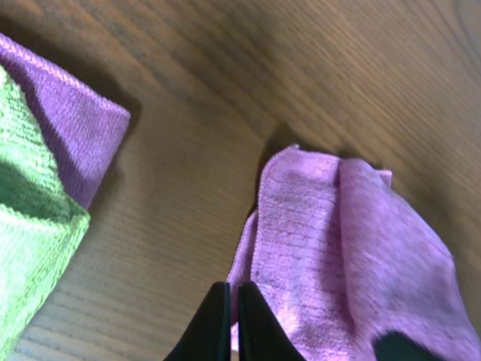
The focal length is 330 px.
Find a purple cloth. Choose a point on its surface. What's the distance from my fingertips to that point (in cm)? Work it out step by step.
Where the fingertips would meet: at (225, 296), depth ~ 9.5 cm
Purple cloth: at (303, 260), depth ~ 22.5 cm
Ahead = object depth - fingertip depth = 22.5 - 9.5 = 13.0 cm
Right of the fingertips ~ 5.2 cm
Down from the fingertips ~ 2.1 cm
Total distance = sqrt(ahead**2 + right**2 + down**2) = sqrt(13.0**2 + 5.2**2 + 2.1**2) = 14.2 cm
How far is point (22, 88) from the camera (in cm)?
13.9
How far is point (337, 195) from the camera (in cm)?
23.8
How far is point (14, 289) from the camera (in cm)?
12.3
